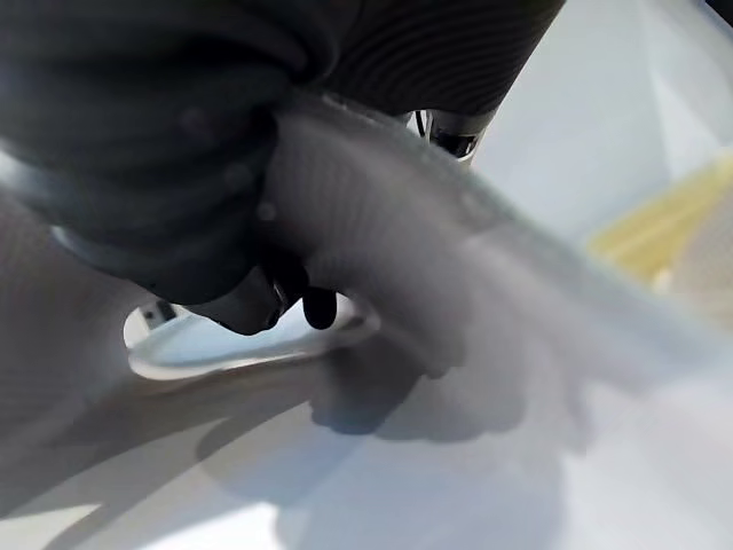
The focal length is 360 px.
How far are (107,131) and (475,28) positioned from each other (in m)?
0.063

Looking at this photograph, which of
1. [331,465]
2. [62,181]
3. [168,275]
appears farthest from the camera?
[331,465]

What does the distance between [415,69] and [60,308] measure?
0.328 ft

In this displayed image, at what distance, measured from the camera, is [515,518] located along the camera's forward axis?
8.3 cm

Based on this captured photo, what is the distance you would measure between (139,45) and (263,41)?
0.015 meters

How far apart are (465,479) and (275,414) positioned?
0.198ft

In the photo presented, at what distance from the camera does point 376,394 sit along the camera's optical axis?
0.113 meters

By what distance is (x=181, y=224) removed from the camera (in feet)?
0.199

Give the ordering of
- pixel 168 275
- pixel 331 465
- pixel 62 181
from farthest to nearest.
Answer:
1. pixel 331 465
2. pixel 168 275
3. pixel 62 181

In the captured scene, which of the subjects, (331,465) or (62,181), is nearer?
(62,181)

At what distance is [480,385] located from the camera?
0.314 feet

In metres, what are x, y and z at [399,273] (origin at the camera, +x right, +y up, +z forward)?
(0.012, 0.005, 0.090)

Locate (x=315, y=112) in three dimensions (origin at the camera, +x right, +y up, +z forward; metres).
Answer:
(-0.006, 0.034, 0.069)

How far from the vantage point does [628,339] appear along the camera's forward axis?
0.261 ft

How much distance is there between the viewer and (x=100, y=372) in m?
0.113

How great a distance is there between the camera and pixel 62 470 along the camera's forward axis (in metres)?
0.102

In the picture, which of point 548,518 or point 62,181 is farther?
point 548,518

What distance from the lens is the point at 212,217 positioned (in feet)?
0.208

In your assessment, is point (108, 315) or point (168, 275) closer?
point (168, 275)

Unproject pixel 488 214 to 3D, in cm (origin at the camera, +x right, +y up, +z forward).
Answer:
(3.0, 1.7, 7.8)

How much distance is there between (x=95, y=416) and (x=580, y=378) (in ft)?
0.450

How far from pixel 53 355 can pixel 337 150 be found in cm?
9.3

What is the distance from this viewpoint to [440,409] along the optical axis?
0.333 feet
